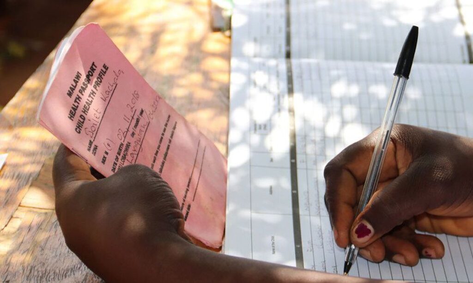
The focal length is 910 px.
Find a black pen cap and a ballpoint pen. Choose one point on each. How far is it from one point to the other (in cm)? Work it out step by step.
Black pen cap: at (407, 54), depth: about 43.1 cm
Ballpoint pen: at (385, 131), depth: about 44.3 cm
Offset across the image: about 3.8 cm
Depth offset = 44.3 - 43.1 = 1.2 cm
Distance = sqrt(offset across the image^2 + depth offset^2) = sqrt(3.8^2 + 1.2^2) = 4.0 cm
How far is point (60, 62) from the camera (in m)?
0.411
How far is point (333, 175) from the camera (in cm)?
45.3
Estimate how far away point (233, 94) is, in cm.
53.9
